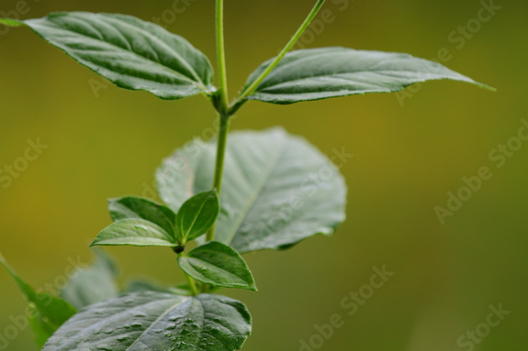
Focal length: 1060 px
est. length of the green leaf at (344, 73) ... 7 cm
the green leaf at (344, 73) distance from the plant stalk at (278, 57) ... 2 cm
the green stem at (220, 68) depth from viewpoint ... 29 cm
